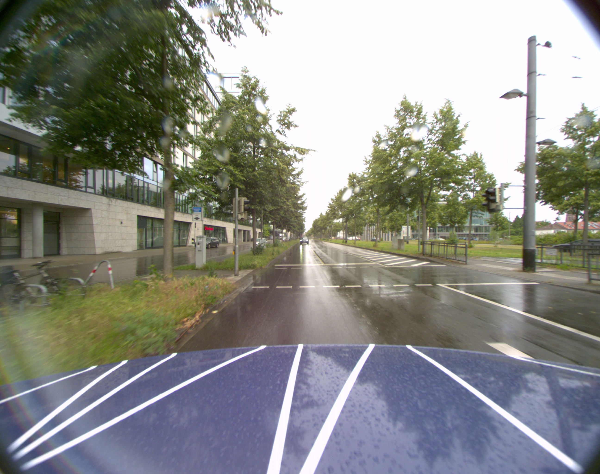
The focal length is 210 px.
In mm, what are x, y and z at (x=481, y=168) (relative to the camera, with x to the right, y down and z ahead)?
(18925, -7428, 22173)

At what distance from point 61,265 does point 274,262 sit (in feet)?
38.1

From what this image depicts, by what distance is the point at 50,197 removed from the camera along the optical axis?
13.6 meters

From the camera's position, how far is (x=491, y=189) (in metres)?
7.80

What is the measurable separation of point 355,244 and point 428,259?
16023mm

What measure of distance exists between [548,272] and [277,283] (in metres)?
9.02

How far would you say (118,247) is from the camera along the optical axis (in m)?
18.6

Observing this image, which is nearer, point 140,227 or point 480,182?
point 140,227

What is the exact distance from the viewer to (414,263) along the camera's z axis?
1028 centimetres

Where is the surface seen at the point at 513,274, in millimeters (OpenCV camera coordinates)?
(7116, 1163, 7073)

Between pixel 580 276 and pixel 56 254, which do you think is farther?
pixel 56 254

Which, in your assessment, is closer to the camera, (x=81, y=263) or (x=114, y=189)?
(x=81, y=263)

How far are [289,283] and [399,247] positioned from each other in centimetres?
1507

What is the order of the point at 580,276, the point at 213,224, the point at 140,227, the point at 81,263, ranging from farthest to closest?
the point at 213,224, the point at 140,227, the point at 81,263, the point at 580,276

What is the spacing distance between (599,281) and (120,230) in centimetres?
2753

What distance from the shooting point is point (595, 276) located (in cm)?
563

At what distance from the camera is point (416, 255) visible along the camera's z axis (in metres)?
13.1

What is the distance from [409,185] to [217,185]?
1192cm

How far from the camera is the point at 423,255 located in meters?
12.6

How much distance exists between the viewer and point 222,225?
4236 cm

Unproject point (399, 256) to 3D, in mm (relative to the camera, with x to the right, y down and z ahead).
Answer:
(5966, 1036, 12816)

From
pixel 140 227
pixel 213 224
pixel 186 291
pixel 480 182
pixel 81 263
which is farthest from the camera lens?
pixel 213 224

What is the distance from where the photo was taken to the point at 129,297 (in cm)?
447
